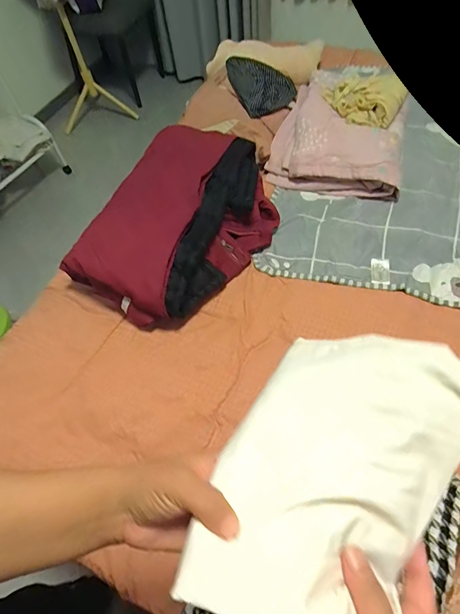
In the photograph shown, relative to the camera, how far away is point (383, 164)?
0.97 metres

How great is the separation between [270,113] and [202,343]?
2.326ft

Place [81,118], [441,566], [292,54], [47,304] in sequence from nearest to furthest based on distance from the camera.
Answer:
1. [441,566]
2. [47,304]
3. [292,54]
4. [81,118]

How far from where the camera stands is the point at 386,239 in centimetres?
92.5

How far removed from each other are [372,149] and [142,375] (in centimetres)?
83.0

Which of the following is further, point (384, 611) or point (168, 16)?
point (168, 16)

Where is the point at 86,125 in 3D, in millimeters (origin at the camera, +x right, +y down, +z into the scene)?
(-873, -1105, 2240)

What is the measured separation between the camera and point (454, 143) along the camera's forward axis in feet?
3.73

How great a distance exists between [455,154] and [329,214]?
1.571 ft

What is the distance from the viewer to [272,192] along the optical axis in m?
1.04

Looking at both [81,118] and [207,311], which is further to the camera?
[81,118]

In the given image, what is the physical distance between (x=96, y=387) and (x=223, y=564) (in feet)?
1.98

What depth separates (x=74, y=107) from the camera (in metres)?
2.25

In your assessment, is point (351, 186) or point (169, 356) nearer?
point (169, 356)

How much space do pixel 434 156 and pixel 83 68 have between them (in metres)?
1.83

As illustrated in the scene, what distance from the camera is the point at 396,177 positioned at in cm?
97.1

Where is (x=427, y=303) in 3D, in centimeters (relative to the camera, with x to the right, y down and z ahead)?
(44.2, -0.8, 82.0)

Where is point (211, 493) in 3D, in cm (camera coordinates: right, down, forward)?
(-1.3, 13.4, 26.4)

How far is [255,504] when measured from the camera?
0.27 m

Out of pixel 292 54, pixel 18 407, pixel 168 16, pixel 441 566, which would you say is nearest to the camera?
pixel 441 566

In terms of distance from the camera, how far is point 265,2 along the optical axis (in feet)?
6.32

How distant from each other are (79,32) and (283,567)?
8.215ft

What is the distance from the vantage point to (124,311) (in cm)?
83.7
